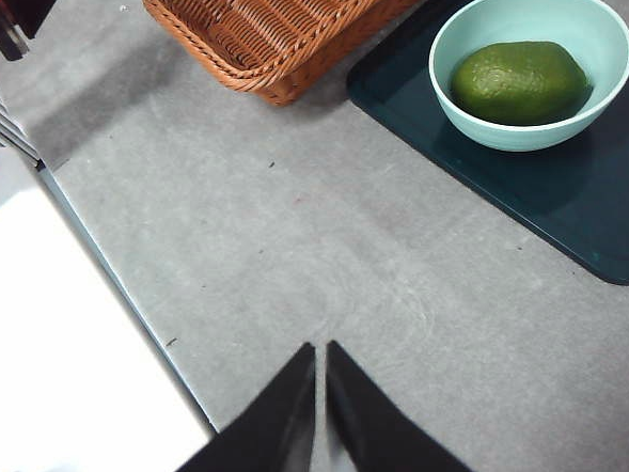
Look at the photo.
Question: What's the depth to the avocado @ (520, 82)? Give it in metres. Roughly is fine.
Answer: Close to 0.31 m.

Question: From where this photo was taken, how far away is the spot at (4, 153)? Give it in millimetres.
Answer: Close to 478 mm.

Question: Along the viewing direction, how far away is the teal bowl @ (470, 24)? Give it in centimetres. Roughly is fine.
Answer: It's 34 cm away.

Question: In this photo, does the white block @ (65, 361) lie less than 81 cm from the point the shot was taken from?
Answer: Yes

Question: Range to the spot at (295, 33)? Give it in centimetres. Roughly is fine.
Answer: Somewhere near 44 cm.

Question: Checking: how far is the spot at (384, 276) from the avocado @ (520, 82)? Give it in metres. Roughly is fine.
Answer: ~0.15 m

